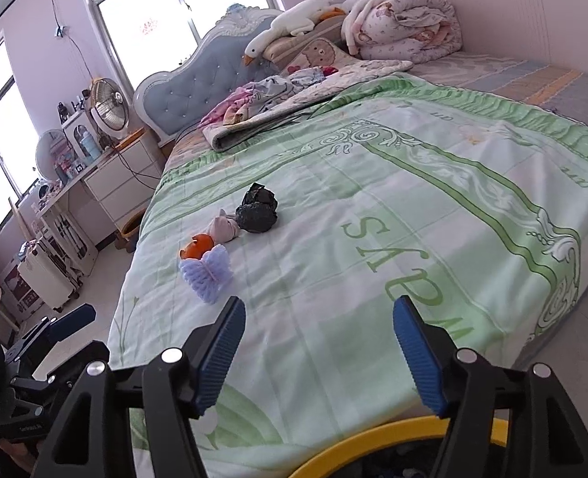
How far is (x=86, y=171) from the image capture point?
1648mm

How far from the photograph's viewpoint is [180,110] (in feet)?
6.146

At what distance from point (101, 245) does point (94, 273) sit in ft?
1.308

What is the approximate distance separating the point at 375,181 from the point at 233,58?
6.401ft

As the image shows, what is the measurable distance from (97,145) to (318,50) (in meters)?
1.742

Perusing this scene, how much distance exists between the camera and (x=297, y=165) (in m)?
0.599

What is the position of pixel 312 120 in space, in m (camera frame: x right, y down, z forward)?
(0.053, -0.381, 0.840)

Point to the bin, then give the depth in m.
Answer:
[364,442], 0.181 m

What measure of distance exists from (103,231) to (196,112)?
1500 millimetres

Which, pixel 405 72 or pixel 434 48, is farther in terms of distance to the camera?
pixel 434 48

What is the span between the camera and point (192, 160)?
102.1 cm

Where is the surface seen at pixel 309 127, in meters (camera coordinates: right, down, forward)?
(0.042, -0.327, 0.779)

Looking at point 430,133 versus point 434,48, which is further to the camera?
point 434,48

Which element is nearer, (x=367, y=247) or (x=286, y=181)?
(x=367, y=247)

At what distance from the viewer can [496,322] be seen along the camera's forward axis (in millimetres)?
201

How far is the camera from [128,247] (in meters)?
1.972

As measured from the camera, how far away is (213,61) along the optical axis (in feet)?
5.782

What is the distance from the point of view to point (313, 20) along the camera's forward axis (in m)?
1.462
